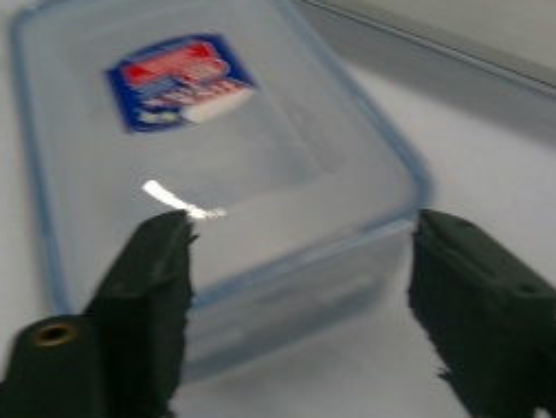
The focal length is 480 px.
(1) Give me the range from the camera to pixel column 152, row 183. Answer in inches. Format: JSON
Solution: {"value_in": 7.1}
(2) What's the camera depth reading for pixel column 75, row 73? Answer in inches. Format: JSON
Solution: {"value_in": 8.1}
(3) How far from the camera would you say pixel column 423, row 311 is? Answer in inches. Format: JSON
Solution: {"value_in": 3.7}
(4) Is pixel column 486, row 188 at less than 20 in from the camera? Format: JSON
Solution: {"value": true}
